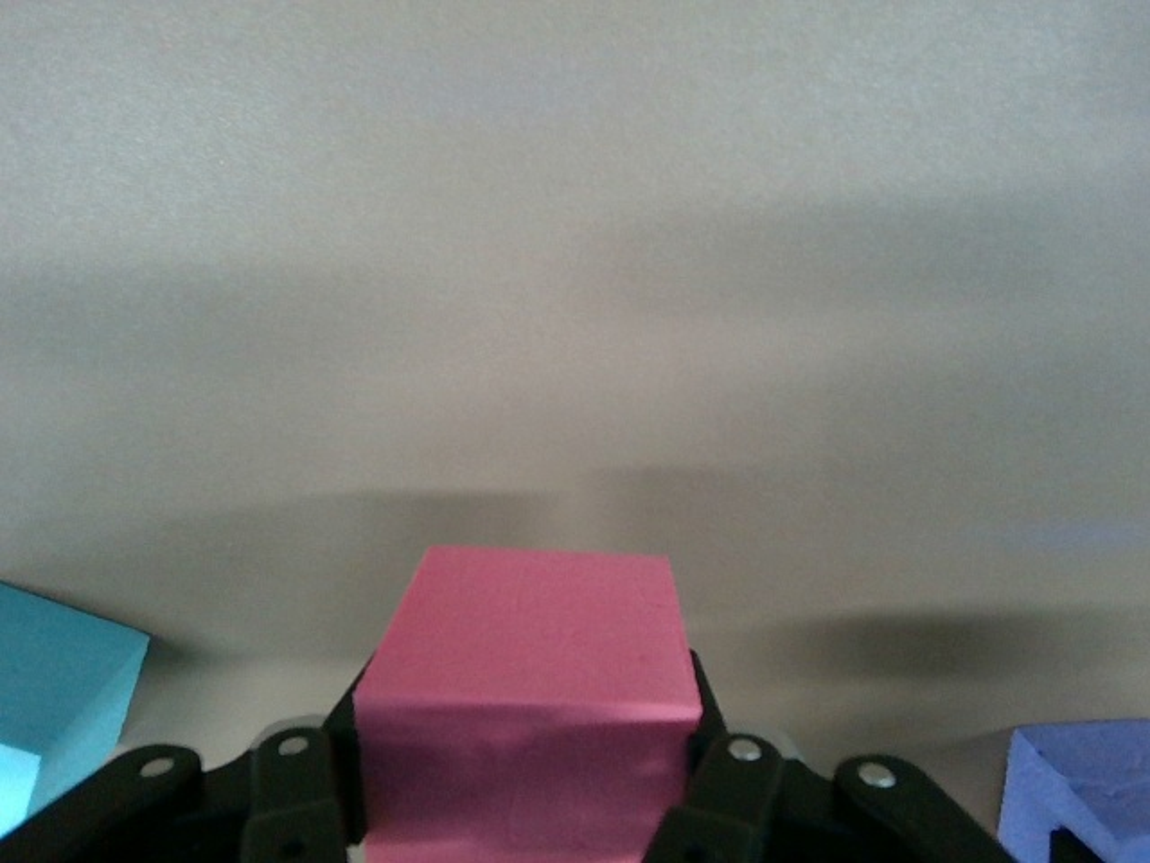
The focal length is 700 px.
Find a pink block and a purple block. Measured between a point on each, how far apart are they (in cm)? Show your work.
Pink block: pixel (529, 709), depth ≈ 11.7 cm
Purple block: pixel (1075, 774), depth ≈ 26.3 cm
Offset in the image plane ≈ 21.3 cm
Depth offset = 26.3 - 11.7 = 14.6 cm
Total distance = √(offset in the image plane² + depth offset²) = √(21.3² + 14.6²) = 25.8 cm
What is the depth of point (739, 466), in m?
0.24
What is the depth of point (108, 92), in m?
0.20
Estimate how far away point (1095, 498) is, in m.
0.25
